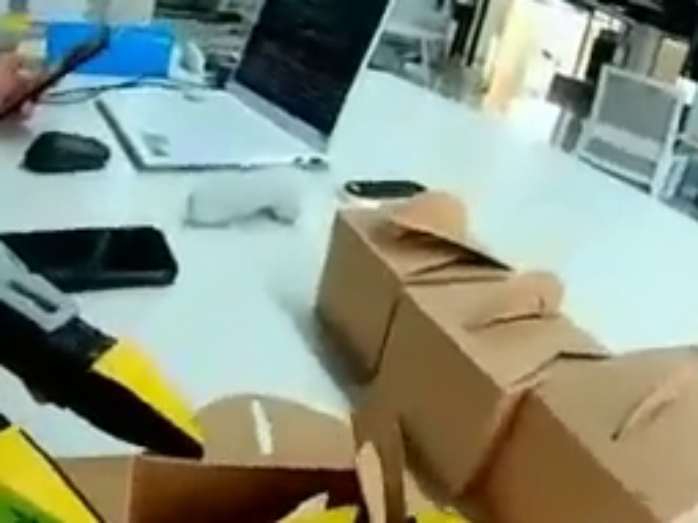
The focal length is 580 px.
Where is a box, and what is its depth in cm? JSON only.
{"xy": [411, 245], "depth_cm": 37.3}
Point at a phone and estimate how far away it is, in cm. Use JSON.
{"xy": [78, 258], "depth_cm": 39.4}
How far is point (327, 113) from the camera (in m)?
0.742
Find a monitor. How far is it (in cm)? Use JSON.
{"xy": [321, 17], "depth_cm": 79.2}
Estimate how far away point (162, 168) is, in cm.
62.5
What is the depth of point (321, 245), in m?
0.545
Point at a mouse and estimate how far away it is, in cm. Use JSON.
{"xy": [58, 154], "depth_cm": 54.4}
